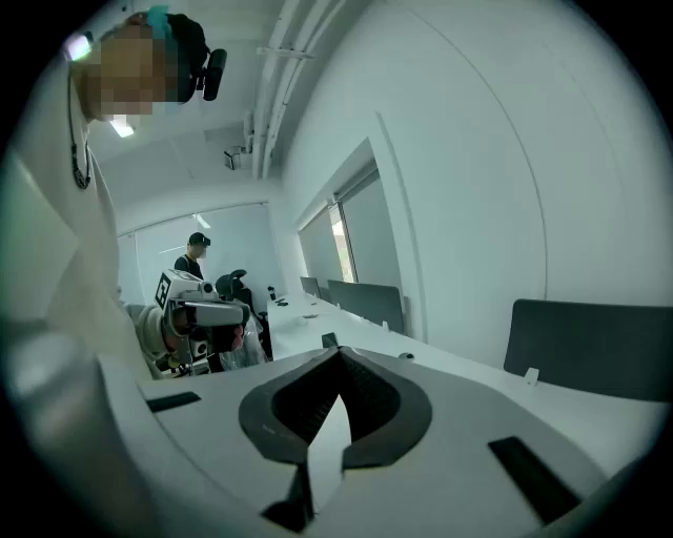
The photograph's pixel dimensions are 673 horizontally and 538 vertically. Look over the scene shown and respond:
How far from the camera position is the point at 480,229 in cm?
40.3

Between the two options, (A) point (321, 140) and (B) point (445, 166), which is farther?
(A) point (321, 140)

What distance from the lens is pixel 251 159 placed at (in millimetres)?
1988

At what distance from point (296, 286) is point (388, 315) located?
2.068m

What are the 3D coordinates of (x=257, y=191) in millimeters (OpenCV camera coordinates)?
(-1340, -1268, 2275)

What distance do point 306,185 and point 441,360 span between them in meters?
1.735

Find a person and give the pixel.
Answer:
[195,253]

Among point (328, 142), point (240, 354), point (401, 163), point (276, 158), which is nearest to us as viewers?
point (401, 163)

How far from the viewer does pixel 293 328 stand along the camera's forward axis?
42.48 inches

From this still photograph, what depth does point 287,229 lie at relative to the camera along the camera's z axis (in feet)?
8.274

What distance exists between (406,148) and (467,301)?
654mm

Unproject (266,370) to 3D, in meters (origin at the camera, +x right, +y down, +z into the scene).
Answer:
(-0.038, 0.053, 0.071)

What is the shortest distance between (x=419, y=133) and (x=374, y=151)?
0.241m

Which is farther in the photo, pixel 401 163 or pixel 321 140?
pixel 321 140

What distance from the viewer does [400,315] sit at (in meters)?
0.679

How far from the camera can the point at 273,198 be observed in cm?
240.5

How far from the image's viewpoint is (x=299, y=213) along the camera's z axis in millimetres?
1892

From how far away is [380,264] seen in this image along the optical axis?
1.152m
